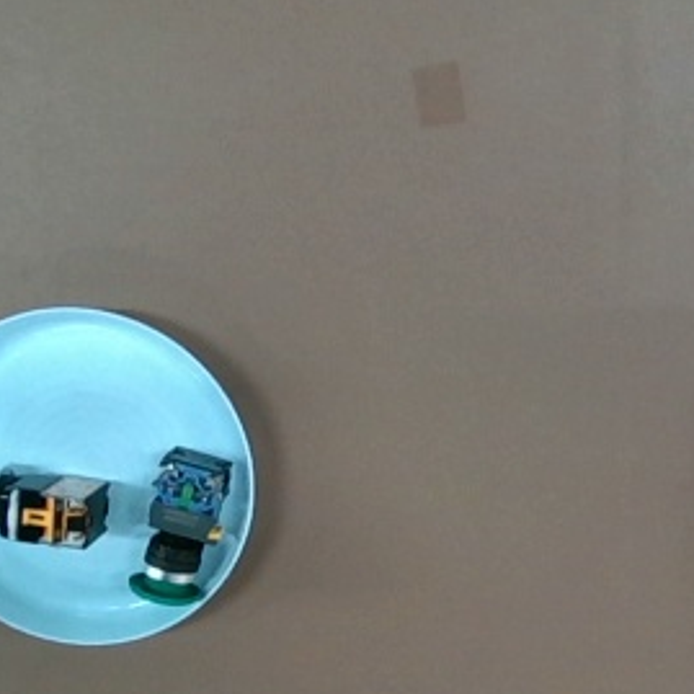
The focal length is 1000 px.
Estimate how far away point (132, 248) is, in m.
0.524
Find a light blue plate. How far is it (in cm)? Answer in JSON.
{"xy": [81, 390], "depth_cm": 53.5}
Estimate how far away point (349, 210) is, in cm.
52.0
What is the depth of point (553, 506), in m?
0.551
